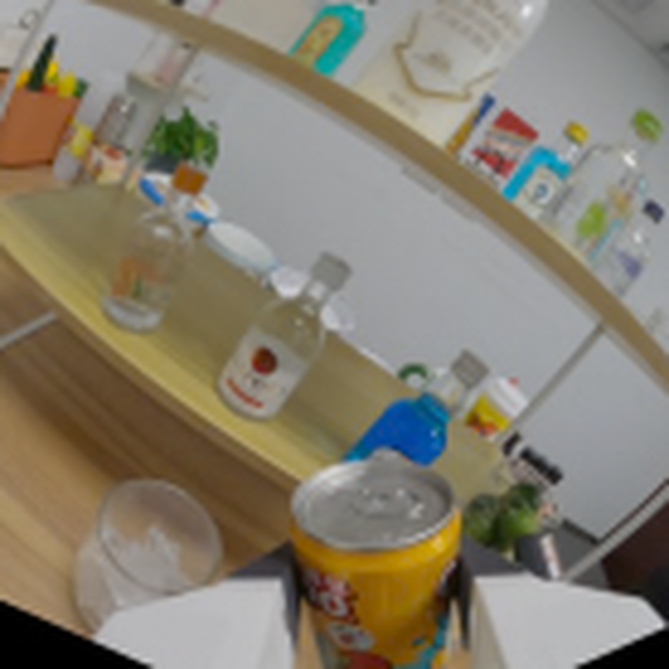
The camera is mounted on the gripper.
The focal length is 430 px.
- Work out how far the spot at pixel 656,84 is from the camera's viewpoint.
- 1398 millimetres
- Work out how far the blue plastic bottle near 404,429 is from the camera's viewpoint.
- 215 millimetres
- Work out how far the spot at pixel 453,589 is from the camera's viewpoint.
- 104 millimetres
